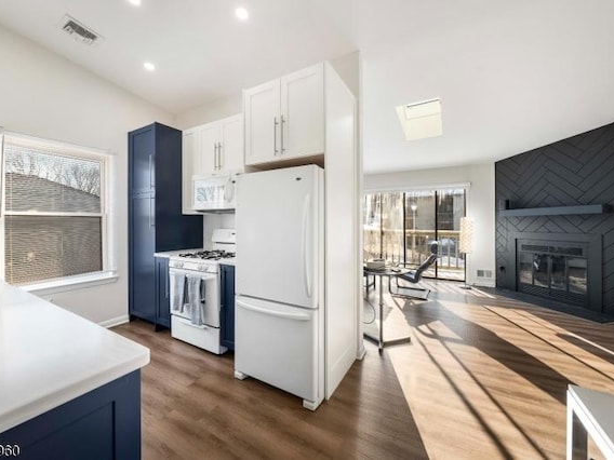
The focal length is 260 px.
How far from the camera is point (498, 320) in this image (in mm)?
3546

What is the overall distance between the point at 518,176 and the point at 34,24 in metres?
7.19

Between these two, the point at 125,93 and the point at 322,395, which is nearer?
the point at 322,395

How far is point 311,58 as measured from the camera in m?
2.64

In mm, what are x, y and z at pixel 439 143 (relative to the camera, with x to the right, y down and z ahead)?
(2245, -1470, 4434)

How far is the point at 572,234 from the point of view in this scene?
410 centimetres

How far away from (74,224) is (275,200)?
9.23 feet

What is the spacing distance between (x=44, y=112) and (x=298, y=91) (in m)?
2.89

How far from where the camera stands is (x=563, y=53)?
241cm

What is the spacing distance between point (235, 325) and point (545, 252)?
17.4 feet

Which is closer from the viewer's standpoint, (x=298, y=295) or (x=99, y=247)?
(x=298, y=295)

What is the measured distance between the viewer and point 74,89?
9.95 feet

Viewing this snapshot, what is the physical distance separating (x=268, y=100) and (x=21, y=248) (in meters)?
3.03

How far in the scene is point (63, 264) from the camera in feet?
10.1

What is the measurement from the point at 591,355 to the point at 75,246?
5708mm

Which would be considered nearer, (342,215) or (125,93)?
(342,215)

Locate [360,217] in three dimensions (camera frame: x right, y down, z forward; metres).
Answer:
(0.54, -0.12, 2.62)

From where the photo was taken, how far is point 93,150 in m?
3.18

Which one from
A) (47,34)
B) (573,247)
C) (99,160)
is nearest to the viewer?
(47,34)

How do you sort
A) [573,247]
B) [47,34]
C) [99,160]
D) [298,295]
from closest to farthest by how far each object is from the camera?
[298,295]
[47,34]
[99,160]
[573,247]

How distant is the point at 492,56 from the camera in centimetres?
248

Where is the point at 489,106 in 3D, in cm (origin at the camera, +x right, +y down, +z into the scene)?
(228, -155, 328)

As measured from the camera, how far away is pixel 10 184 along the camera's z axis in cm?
268
